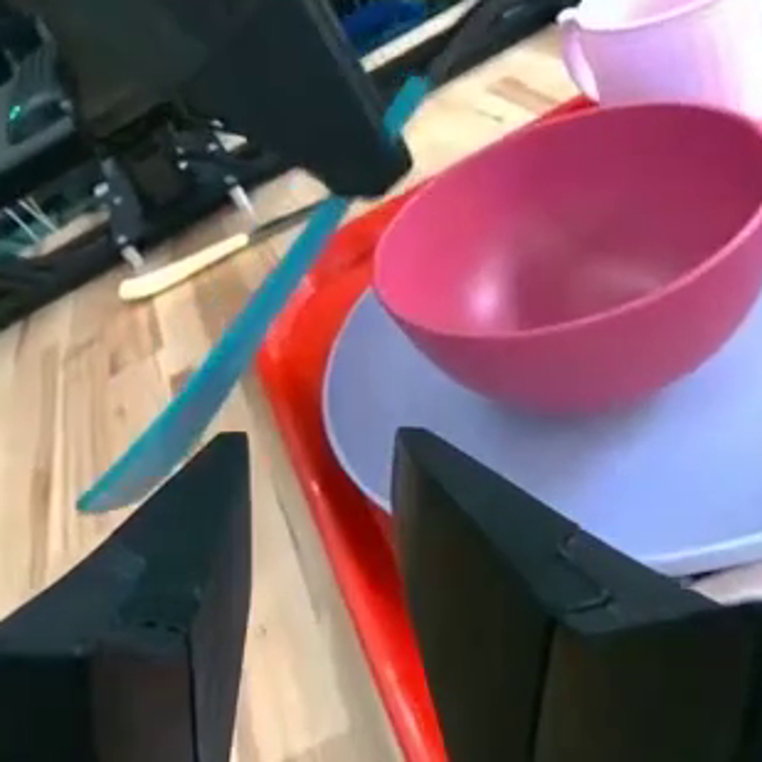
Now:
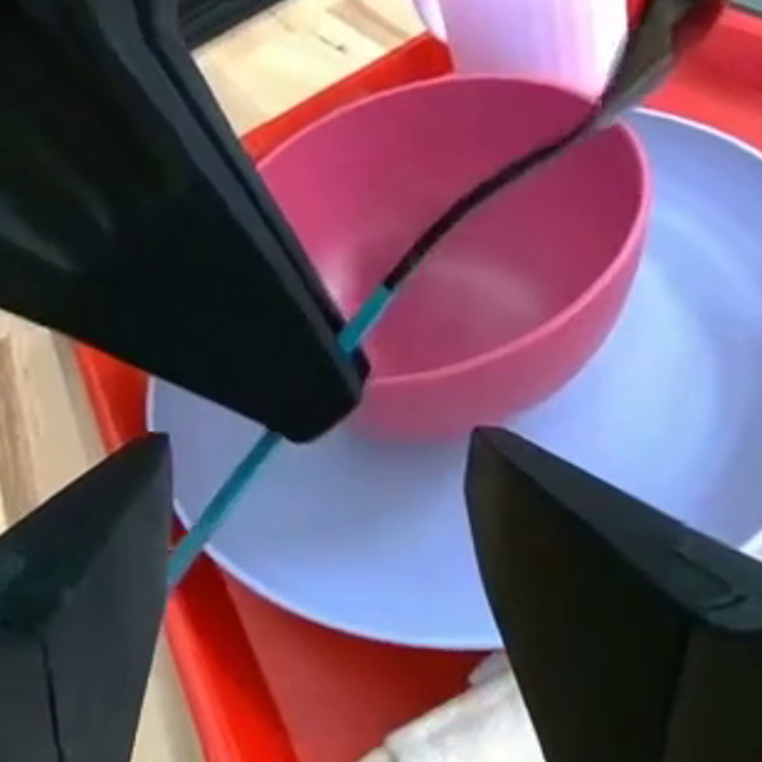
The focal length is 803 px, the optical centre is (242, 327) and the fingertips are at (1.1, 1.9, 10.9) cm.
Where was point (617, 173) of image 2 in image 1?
[746, 165]
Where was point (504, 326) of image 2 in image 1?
[619, 299]
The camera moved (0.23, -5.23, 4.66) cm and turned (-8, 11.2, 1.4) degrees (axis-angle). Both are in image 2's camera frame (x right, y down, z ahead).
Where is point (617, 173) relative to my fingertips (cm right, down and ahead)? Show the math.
Same point in image 1: (746, 165)
Lens distortion: small
Corrected for the turn = (746, 165) rotated by (8, -11.2, -1.4) degrees = (558, 56)
Parallax in y = 56 - 173 = -117 px
Pixels from centre = 56 - 327 = -271 px
Depth = (focal length * move down - pixels from centre * move ahead) / parallax = (803 * (-5.23) - (-271) * 4.66) / (-117) = (-4199.69 - (-1262.86)) / (-117) = -2936.83 / (-117) = 25.1 cm
Right of the camera = (x - centre x) * depth / focal length = (617 - 242) * 25.1 / 803 = 11.7 cm
Down from the camera = (y - centre y) * depth / focal length = (173 - 327) * 25.1 / 803 = -4.8 cm
Offset = (right, down, depth) - fingertips = (11.7, -4.8, 25.1) - (1.1, 1.9, 10.9) = (10.6, -6.7, 14.2) cm
Between the fingers? no
